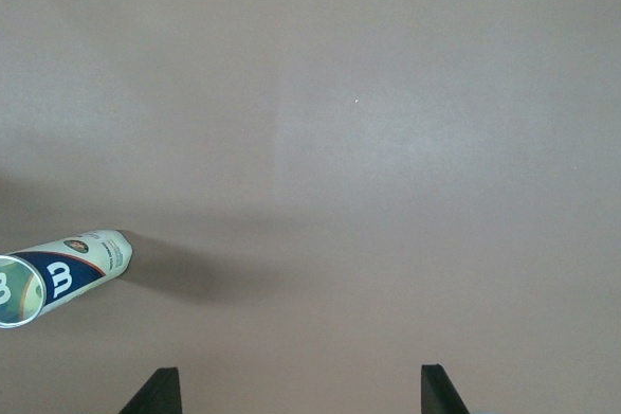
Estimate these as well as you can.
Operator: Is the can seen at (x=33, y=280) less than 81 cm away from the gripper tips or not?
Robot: yes
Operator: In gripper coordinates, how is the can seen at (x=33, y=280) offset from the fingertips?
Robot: 31.3 cm left / 3.5 cm down / 28.6 cm forward
